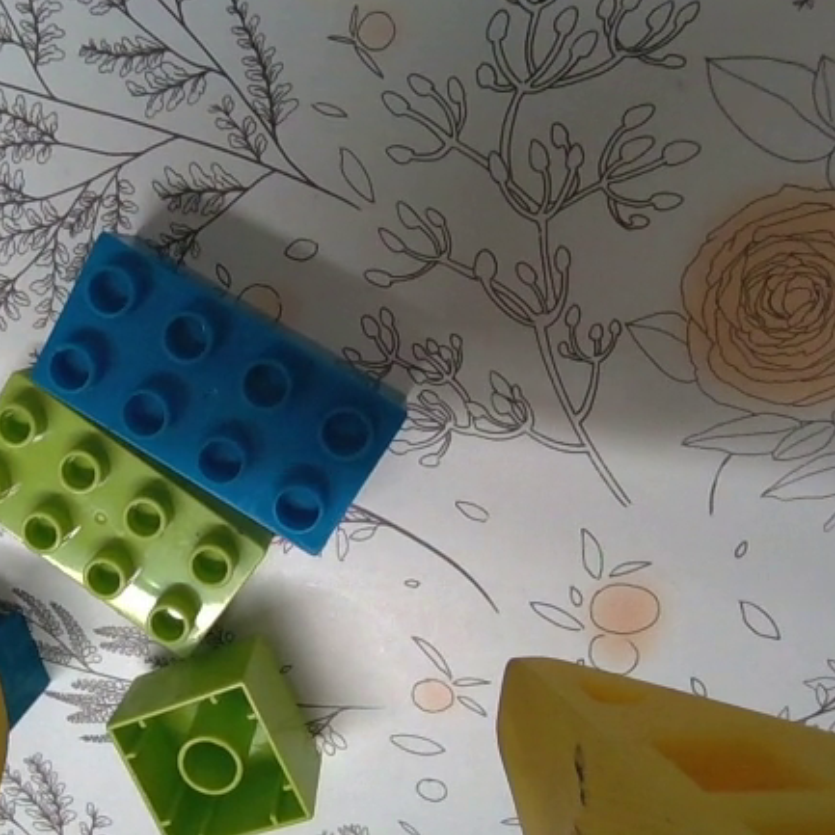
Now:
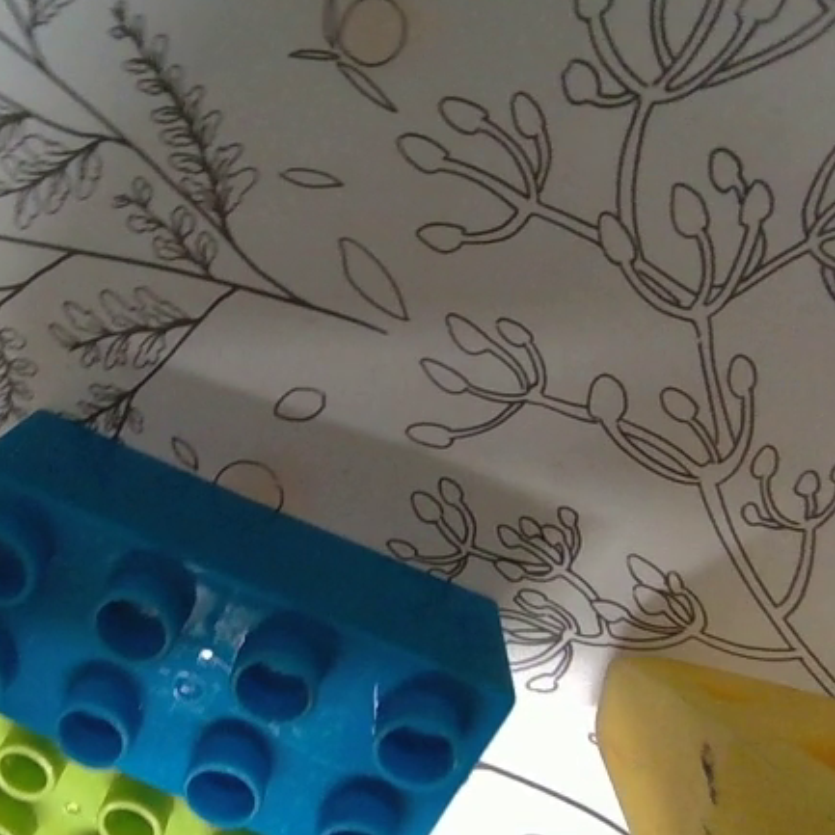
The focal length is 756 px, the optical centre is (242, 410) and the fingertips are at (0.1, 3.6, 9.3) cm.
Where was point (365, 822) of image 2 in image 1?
[307, 486]
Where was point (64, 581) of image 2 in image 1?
[150, 308]
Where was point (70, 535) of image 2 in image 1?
[159, 282]
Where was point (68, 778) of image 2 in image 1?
[109, 481]
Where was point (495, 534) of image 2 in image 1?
[410, 349]
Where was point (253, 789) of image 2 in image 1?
[241, 457]
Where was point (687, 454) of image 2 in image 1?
[529, 306]
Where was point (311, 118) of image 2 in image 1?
[334, 75]
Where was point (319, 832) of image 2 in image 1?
[276, 494]
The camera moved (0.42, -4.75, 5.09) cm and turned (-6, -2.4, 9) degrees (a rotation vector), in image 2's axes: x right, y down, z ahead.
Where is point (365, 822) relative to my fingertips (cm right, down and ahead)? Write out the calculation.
Same point in image 1: (307, 486)
Lens distortion: small
With the camera's turn undone = (307, 486) rotated by (6, 2.4, -9) degrees = (343, 393)
Parallax in y = 393 − 822 = -429 px
Pixels from centre = 393 − 410 = -17 px
Depth = (focal length × move down − pixels from centre × move ahead) ÷ parallax = (756 × (-4.75) − (-17) × 5.09) ÷ (-429) = (-3591 − (-86.53)) ÷ (-429) = -3504.47 ÷ (-429) = 8.2 cm
Right of the camera = (x − centre x) × depth ÷ focal length = (365 − 242) × 8.2 ÷ 756 = 1.3 cm
Down from the camera = (y − centre y) × depth ÷ focal length = (822 − 410) × 8.2 ÷ 756 = 4.5 cm
Offset = (right, down, depth) − fingertips = (1.3, 4.5, 8.2) − (0.1, 3.6, 9.3) = (1.2, 0.9, -1.1) cm
Would the fingertips close on that exact spot? yes
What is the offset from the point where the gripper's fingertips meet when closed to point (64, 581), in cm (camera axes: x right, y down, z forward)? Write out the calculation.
Same point in image 1: (150, 308)
Lens distortion: small
With the camera's turn undone = (150, 308) rotated by (6, 2.4, -9) degrees = (159, 240)
Parallax in y = 240 − 581 = -341 px
Pixels from centre = 240 − 410 = -170 px
Depth = (focal length × move down − pixels from centre × move ahead) ÷ parallax = (756 × (-4.75) − (-170) × 5.09) ÷ (-341) = (-3591 − (-865.3)) ÷ (-341) = -2725.7 ÷ (-341) = 8.0 cm
Right of the camera = (x − centre x) × depth ÷ focal length = (64 − 242) × 8.0 ÷ 756 = -1.9 cm
Down from the camera = (y − centre y) × depth ÷ focal length = (581 − 410) × 8.0 ÷ 756 = 1.8 cm
Offset = (right, down, depth) − fingertips = (-1.9, 1.8, 8.0) − (0.1, 3.6, 9.3) = (-2.0, -1.8, -1.3) cm
Would the fingertips close on that exact spot? no
